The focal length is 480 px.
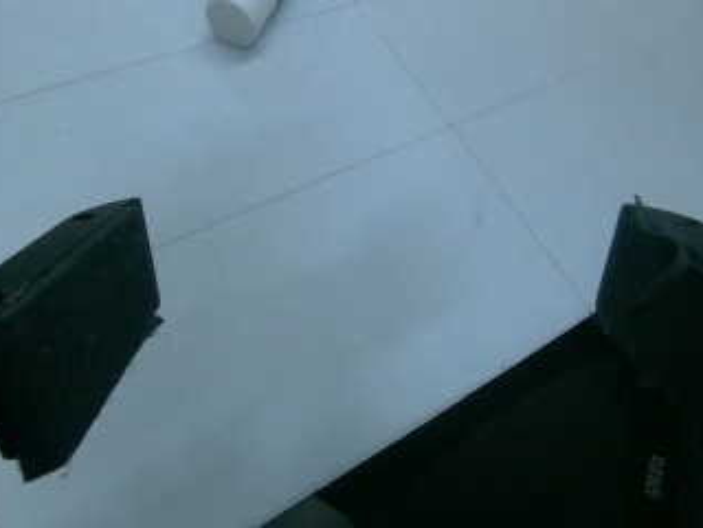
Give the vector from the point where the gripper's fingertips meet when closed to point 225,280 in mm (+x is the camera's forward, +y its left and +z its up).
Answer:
(76, 52, -11)

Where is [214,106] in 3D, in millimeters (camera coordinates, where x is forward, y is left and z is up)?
(217, 63, 72)

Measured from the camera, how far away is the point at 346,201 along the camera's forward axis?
207 millimetres

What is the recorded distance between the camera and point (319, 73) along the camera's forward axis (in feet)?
0.771

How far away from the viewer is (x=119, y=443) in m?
0.155

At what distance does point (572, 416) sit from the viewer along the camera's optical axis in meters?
0.192

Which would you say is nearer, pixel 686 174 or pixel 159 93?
pixel 159 93

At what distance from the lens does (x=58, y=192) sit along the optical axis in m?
0.188

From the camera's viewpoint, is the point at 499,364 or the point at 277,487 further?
the point at 499,364

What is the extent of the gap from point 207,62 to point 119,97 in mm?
44

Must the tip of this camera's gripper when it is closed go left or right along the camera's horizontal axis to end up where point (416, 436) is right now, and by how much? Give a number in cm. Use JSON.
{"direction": "right", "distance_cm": 2.0}

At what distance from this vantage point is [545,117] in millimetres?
247

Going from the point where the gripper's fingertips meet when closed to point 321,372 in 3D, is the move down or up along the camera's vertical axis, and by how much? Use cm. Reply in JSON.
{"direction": "down", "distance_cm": 4.5}

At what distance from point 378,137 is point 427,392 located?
0.118 meters

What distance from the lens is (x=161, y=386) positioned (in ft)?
0.540

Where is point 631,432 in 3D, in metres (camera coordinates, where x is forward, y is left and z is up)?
(0.193, -0.113, -0.068)

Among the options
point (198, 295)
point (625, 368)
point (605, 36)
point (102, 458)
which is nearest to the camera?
point (102, 458)

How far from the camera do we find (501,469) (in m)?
0.177

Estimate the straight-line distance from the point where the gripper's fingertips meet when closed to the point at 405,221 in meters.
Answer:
0.103

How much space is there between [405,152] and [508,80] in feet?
0.264

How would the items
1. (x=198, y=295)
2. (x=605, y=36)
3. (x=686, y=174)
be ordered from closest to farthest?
(x=198, y=295)
(x=686, y=174)
(x=605, y=36)

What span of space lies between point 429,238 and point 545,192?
67 millimetres

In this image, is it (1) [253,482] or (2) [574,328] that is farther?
(2) [574,328]

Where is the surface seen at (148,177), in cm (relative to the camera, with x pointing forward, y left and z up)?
(19.7, 8.4, 3.6)

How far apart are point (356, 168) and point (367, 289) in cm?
5.8

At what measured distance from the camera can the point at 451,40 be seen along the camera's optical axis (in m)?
0.259
